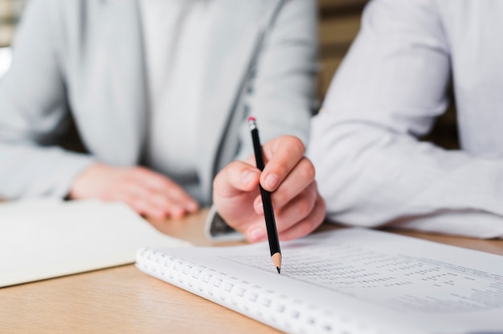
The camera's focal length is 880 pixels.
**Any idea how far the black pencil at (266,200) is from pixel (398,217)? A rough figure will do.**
The black pencil at (266,200) and pixel (398,217) sit about 189 millimeters from each other.

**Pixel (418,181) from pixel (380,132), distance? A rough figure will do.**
Between pixel (418,181) and pixel (380,132), the distance is 94 millimeters.

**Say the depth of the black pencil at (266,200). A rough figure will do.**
By my estimate, the black pencil at (266,200) is 846 millimeters from the camera.

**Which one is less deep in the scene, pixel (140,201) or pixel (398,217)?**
Pixel (140,201) and pixel (398,217) differ in depth, and the closer of them is pixel (398,217).

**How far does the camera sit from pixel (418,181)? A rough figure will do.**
The picture puts pixel (418,181) at a depth of 960 millimeters.

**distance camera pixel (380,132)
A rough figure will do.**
The camera is separated from pixel (380,132) by 1029 millimeters.

